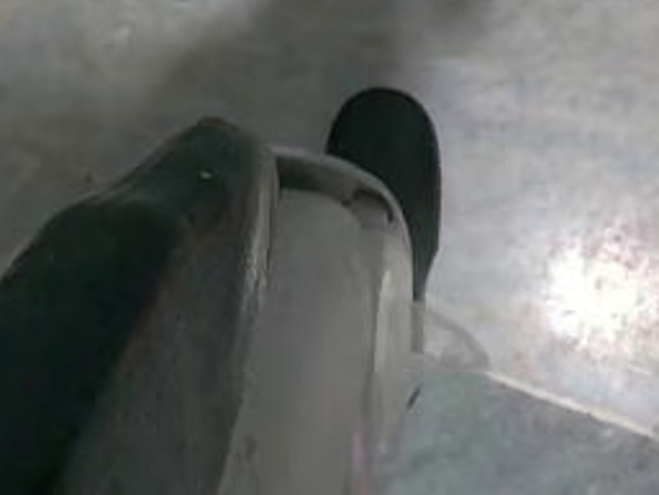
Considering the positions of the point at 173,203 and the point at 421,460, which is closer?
the point at 173,203

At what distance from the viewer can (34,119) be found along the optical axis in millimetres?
673

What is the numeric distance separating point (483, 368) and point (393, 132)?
157 mm

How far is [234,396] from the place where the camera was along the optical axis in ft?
0.328

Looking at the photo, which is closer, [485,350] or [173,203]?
[173,203]

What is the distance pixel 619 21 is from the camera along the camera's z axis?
0.608 m

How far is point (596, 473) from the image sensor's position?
2.102 ft

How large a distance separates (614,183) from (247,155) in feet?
1.808

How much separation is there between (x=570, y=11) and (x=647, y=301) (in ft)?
0.607

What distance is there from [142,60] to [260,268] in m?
0.576

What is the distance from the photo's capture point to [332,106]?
642 millimetres

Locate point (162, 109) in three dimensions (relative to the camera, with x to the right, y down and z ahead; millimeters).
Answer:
(-101, -87, 660)

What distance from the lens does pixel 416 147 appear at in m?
0.617

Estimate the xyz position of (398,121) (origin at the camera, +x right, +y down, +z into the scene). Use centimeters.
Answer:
(4.1, -7.5, 62.0)

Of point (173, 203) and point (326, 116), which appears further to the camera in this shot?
point (326, 116)

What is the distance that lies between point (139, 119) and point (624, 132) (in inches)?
11.79

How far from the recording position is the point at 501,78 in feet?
2.046

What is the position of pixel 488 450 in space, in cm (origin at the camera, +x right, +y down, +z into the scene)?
(9.9, 12.4, 65.0)

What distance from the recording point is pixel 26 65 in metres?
0.670

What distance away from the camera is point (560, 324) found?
0.635m
